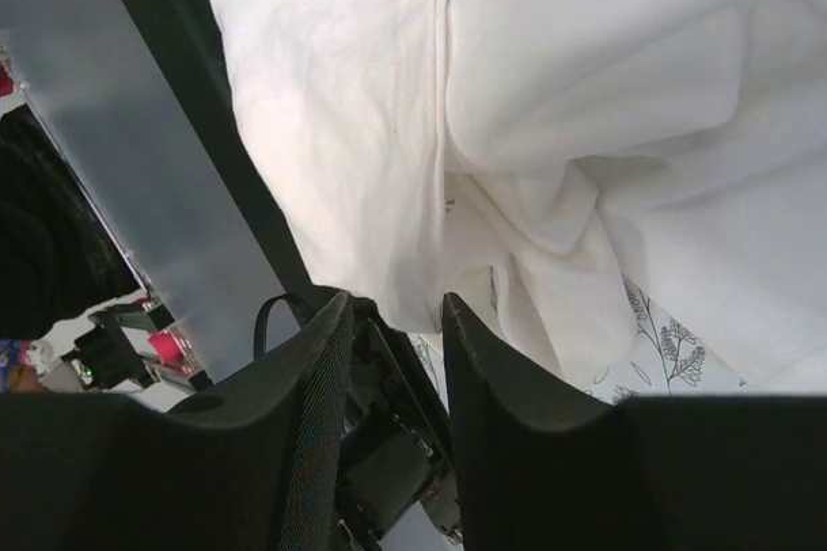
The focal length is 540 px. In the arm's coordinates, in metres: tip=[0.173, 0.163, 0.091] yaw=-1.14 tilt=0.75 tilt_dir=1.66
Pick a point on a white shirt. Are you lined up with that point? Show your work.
White shirt: pixel (374, 109)
Going straight down, the gripper lands at: (505, 219)
Gap right in the image ≈ -0.044 m
Gap up in the image ≈ 0.034 m
Image right, in the arm's axes = (cos(yaw), sin(yaw)) = (cos(-1.14), sin(-1.14)) = (0.418, -0.909)
Image up, in the arm's axes = (-sin(yaw), cos(yaw)) = (0.909, 0.418)
Move = gap right · image right + gap up · image up = -0.044 · (0.418, -0.909) + 0.034 · (0.909, 0.418) = (0.013, 0.054) m
Goal = tip + move = (0.173, 0.163) + (0.013, 0.054) = (0.186, 0.217) m
Length of the move = √(0.013² + 0.054²) = 0.056 m
Lined up (within 0.02 m)? 0.056 ≥ 0.02, so no
